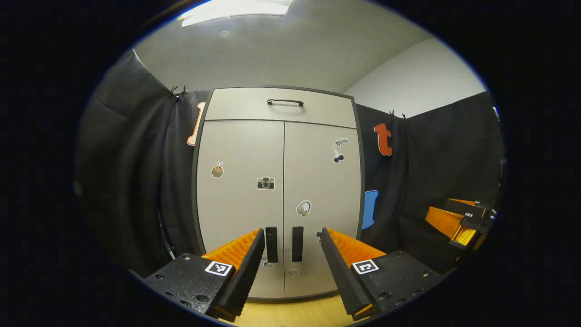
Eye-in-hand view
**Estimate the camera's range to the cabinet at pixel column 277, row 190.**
37.7 centimeters

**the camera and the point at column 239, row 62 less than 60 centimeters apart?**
No

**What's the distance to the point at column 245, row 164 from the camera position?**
37.5 centimeters

